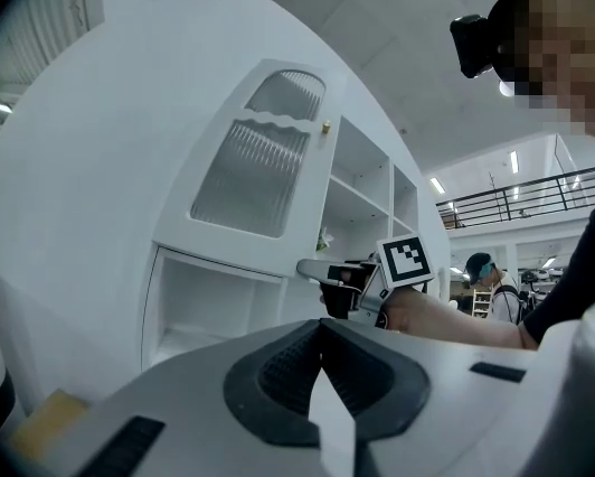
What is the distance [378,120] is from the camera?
3.991 ft

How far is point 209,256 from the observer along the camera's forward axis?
1.019ft

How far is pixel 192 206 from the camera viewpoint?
31.2 centimetres

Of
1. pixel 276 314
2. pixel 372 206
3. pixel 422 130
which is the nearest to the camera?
pixel 276 314

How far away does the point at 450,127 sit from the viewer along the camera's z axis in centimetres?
296.1

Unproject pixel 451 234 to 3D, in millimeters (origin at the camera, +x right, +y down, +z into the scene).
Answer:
(3955, -66, 3349)

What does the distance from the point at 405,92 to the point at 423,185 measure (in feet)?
11.599

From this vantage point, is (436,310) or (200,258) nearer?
(436,310)

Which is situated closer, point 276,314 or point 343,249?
point 276,314

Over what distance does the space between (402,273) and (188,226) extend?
36.2 cm

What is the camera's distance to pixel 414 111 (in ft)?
10.195

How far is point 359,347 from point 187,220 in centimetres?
34.5

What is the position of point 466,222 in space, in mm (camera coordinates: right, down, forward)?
(4672, -411, 3346)

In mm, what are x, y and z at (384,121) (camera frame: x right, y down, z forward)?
(805, -1119, 1273)

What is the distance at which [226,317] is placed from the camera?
52.2 cm

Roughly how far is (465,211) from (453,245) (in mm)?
1184

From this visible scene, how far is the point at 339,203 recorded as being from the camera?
0.635m

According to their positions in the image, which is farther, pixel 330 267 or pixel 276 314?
pixel 276 314

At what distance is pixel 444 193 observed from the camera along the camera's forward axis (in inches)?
180.51

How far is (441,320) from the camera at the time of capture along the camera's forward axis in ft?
0.548

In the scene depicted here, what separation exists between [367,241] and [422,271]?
0.538 meters

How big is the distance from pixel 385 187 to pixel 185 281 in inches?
33.81

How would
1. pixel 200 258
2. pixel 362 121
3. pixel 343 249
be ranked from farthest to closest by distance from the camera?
pixel 362 121, pixel 343 249, pixel 200 258
